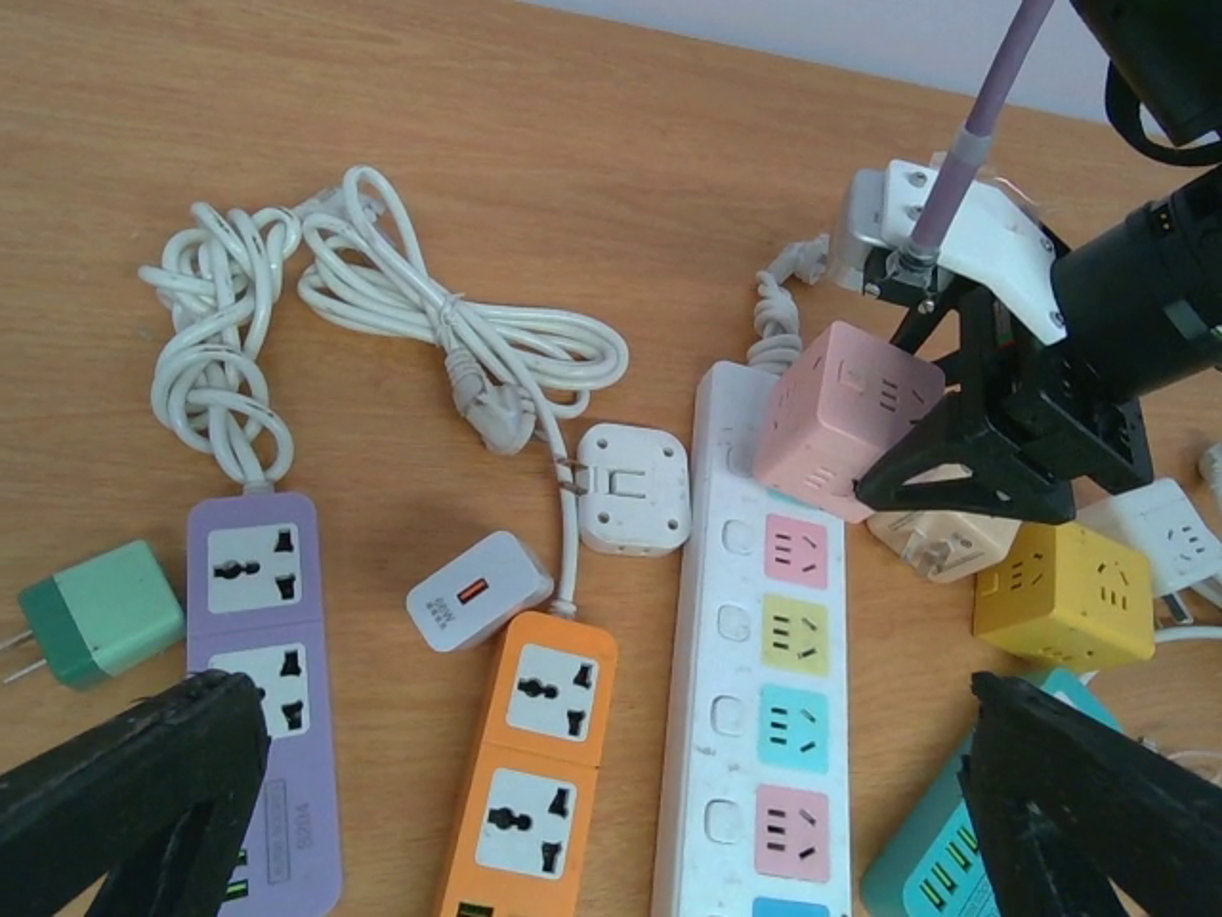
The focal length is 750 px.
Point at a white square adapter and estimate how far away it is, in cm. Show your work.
Location: (493, 581)
Edges: (422, 632), (533, 555)
Size in the image = √((533 - 422)² + (632 - 555)²) = 135 px
True size ≈ 5.2 cm
Depth = focal length × true size / size in the image = 750 × 5.2 / 135 = 28.9 cm
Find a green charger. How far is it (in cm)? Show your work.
Location: (107, 612)
Edges: (57, 573), (109, 677)
Size in the image = √((109 - 57)² + (677 - 573)²) = 116 px
True size ≈ 4.4 cm
Depth = focal length × true size / size in the image = 750 × 4.4 / 116 = 28.4 cm
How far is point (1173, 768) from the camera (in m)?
0.068
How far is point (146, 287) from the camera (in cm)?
36.5
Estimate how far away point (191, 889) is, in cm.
8.1
